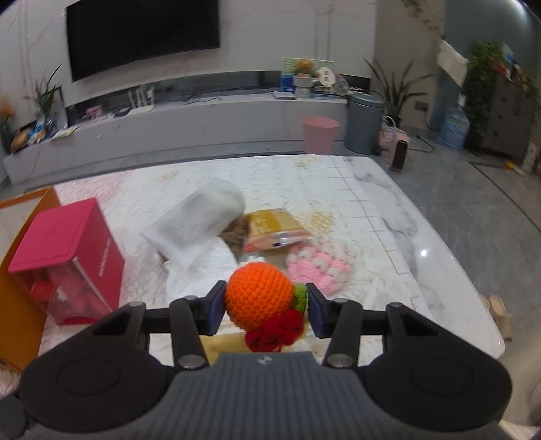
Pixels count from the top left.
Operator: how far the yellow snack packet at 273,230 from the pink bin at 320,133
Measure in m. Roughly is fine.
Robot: About 1.2m apart.
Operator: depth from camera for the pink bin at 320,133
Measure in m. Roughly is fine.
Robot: Roughly 1.3m from the viewpoint.
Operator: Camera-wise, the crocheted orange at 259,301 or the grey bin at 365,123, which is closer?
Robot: The crocheted orange is nearer the lens.
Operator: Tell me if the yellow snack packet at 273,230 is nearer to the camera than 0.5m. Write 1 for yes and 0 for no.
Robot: 1
